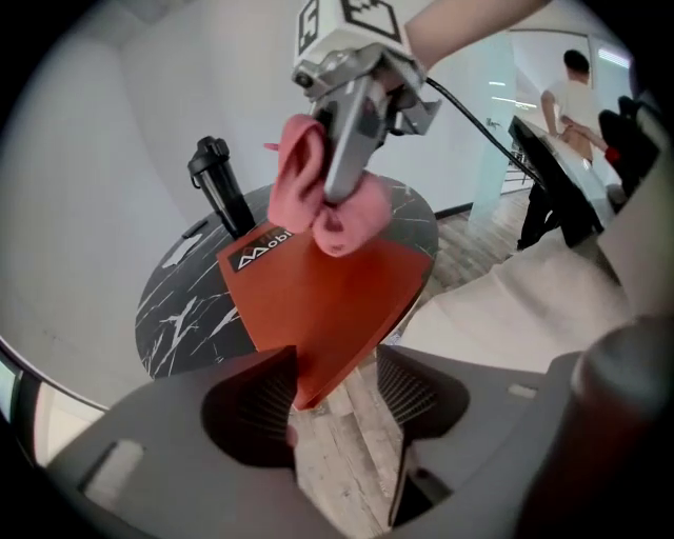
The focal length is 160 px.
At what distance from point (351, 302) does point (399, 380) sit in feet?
0.23

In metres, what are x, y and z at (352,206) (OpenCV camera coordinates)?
(0.012, -0.049, 0.119)

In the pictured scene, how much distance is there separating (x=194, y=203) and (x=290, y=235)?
100.1cm

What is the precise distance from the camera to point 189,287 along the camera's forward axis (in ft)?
0.76

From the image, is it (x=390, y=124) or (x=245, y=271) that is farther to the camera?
(x=245, y=271)

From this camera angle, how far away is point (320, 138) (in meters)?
0.09

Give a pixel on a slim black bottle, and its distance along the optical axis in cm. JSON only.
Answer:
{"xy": [215, 184], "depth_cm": 24.6}

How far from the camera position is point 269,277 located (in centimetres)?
16.3

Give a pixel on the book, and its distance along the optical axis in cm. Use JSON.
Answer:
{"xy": [325, 305], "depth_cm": 12.9}

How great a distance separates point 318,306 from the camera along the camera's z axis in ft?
0.42

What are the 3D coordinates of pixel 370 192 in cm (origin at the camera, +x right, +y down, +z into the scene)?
(2.6, -6.2, 11.7)

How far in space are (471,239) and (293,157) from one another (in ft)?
5.99

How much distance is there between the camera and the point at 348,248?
0.431 feet

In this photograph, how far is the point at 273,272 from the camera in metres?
0.17

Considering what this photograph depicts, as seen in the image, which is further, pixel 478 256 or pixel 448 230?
pixel 448 230

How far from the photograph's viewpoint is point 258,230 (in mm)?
247

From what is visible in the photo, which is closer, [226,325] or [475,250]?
[226,325]

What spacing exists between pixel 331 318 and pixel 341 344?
0.02 meters

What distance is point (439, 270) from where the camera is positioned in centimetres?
110.5
